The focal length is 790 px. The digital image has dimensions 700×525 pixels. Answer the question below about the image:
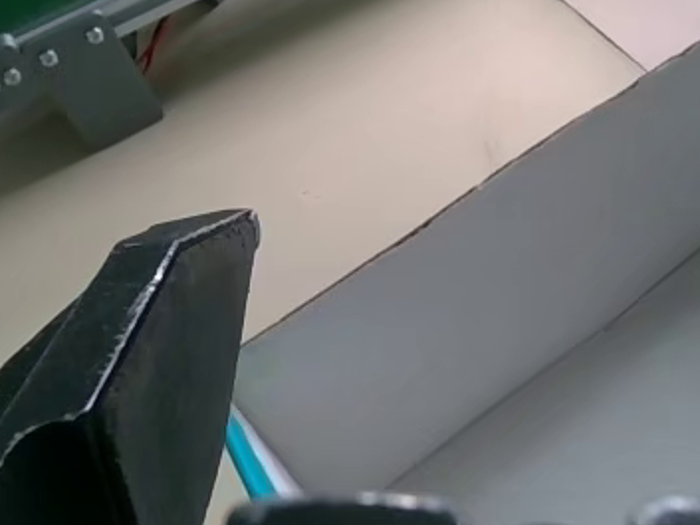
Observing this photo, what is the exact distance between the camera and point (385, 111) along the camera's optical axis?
367mm

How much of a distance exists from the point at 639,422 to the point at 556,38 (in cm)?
20.7

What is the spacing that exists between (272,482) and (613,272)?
0.466 feet

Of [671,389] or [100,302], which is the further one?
[671,389]

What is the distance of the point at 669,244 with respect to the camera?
0.866 feet

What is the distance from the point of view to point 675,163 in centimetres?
24.1

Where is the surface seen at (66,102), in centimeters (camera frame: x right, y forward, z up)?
(-13.0, 37.7, 7.5)

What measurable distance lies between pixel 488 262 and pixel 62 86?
0.24 metres

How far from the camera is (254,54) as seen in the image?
1.402 ft

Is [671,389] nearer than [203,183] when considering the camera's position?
Yes

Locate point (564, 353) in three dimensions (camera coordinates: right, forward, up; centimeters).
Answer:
(7.3, 26.3, -3.1)

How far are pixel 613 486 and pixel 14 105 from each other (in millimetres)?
300

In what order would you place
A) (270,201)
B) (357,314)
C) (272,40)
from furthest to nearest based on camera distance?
1. (272,40)
2. (270,201)
3. (357,314)

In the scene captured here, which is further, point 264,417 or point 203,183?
point 203,183

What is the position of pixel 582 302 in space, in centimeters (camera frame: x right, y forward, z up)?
(7.7, 25.6, -1.3)

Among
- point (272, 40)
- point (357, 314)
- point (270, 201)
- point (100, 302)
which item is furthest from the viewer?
point (272, 40)

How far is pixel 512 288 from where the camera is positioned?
0.779 feet

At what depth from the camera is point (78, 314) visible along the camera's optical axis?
0.07 m

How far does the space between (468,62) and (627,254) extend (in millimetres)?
158

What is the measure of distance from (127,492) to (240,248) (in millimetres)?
40

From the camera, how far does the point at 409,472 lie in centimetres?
25.2

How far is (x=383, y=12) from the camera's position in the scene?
0.42 metres

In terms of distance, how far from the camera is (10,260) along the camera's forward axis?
36.0cm
